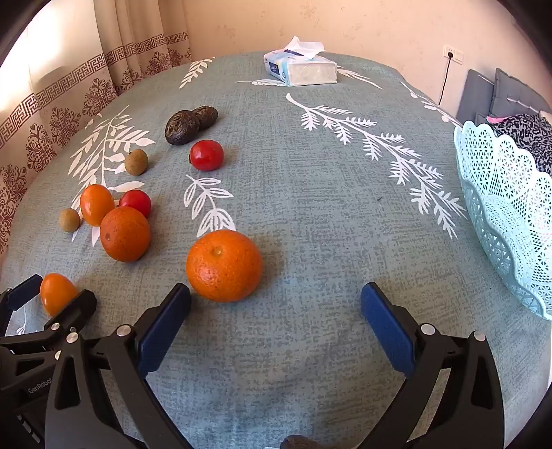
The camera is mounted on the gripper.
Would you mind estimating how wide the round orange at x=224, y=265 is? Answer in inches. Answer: 1.5
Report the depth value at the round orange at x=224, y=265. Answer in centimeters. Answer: 9.3
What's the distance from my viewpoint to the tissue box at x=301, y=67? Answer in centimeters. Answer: 26.7
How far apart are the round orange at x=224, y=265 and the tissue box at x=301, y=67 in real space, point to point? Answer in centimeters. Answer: 32.7
